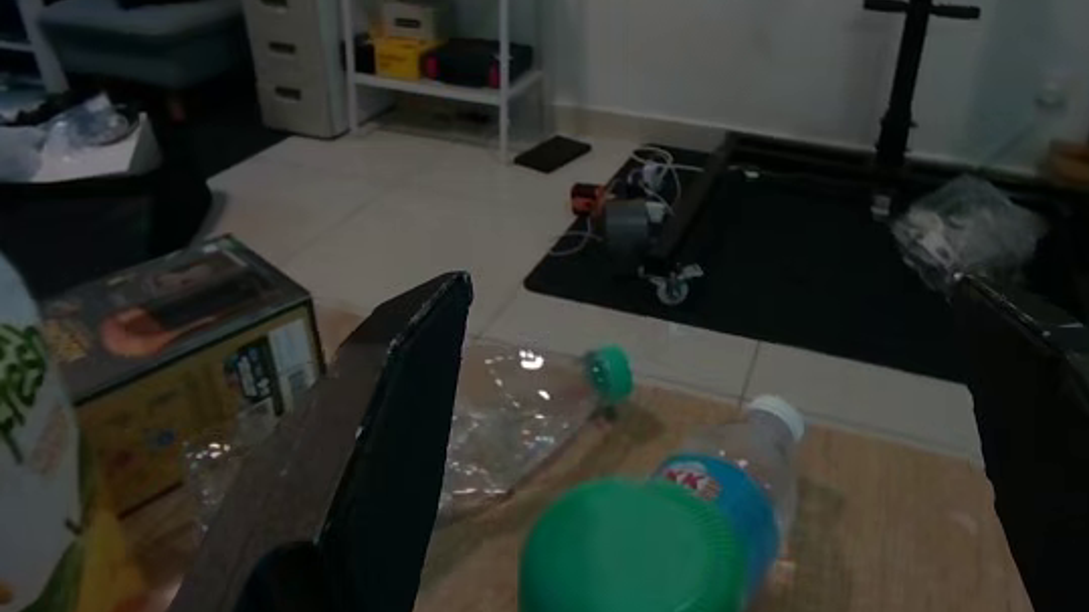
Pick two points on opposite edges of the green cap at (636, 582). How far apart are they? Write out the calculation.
Physical span ≈ 3.1 cm
Edge pixels: (520, 582), (742, 582)
Span in pixels = 742 - 520 = 222 px
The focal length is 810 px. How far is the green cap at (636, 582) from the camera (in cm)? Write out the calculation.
Distance = focal length · physical span / span in pixels = 810 · 3.1 / 222 = 11.3 cm
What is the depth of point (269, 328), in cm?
39.5
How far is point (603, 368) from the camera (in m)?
0.405
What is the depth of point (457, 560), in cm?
33.1
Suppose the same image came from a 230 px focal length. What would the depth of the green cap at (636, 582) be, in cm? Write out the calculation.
Distance = focal length · physical span / span in pixels = 230 · 3.1 / 222 = 3.2 cm
